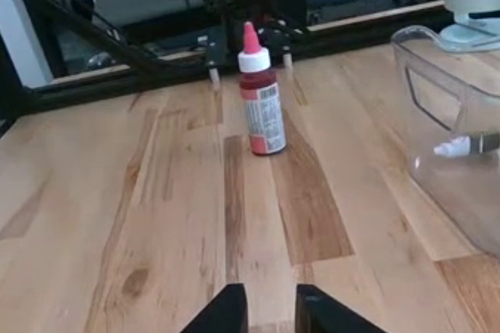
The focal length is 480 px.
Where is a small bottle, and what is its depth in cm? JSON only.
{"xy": [258, 77], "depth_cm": 42.7}
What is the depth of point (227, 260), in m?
0.34
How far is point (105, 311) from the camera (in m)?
0.32
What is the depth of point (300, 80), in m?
0.63
